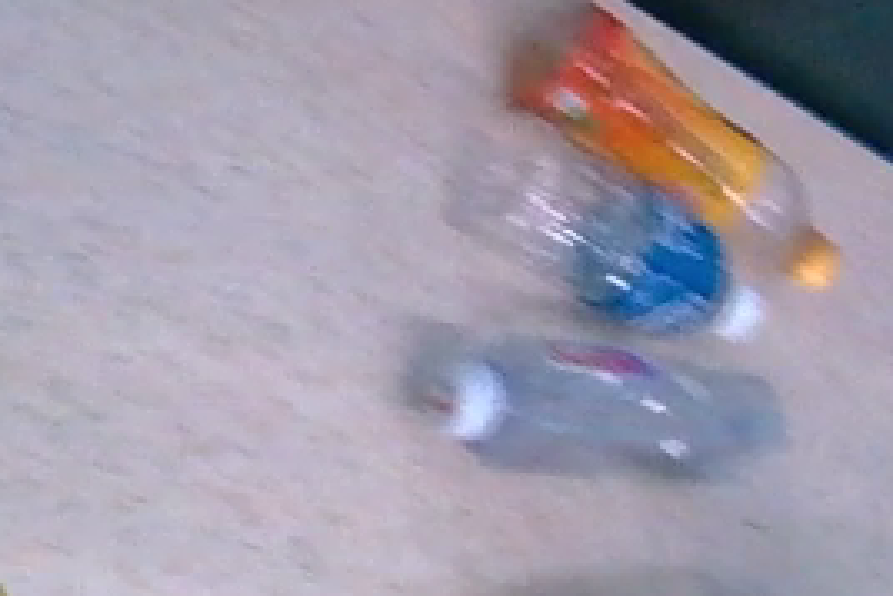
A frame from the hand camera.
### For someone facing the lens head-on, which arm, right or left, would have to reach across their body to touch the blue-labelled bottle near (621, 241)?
right

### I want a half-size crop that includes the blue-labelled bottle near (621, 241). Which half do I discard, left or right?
left

